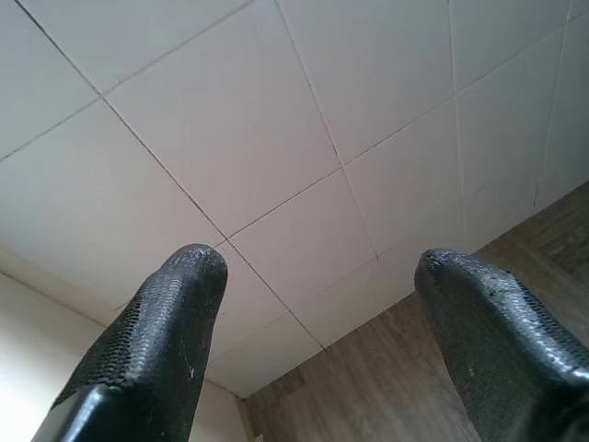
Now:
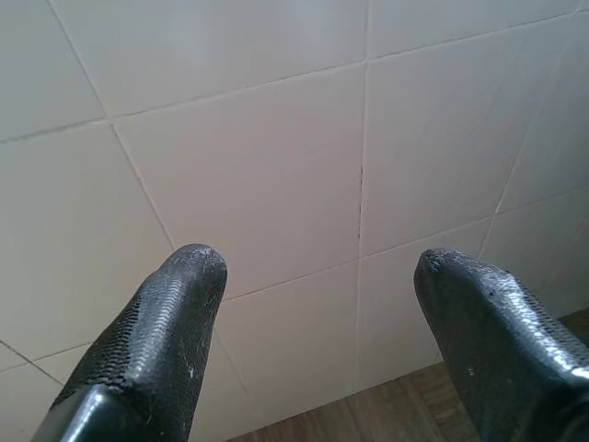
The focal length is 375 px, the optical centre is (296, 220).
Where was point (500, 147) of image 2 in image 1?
out of view
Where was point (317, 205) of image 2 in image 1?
[416, 42]
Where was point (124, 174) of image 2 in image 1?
[281, 37]
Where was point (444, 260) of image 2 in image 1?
on the gripper
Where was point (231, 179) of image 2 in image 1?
[352, 27]
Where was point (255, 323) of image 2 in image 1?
[379, 179]
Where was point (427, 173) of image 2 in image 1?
out of view
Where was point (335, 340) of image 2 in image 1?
[444, 192]
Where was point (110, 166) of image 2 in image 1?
[272, 31]
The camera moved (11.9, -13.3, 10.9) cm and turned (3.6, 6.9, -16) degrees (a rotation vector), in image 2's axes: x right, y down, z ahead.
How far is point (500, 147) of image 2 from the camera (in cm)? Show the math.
Same point in image 1: out of view, so can't triangulate
Depth: about 39.4 cm
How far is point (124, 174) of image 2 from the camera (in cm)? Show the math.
Same point in image 1: (281, 37)
Lens distortion: small
Corrected for the turn = (281, 37) rotated by (-3.6, -6.9, 16) degrees = (284, 61)
Disparity in x = 284 - 124 = 160 px
Pixels from centre = 284 - 296 = -12 px
Depth = (focal length * move right - pixels from centre * move ahead) / disparity = (375 * 11.9 - (-12) * 10.9) / 160 = (4462.5 - (-130.8)) / 160 = 4593.3 / 160 = 28.7 cm
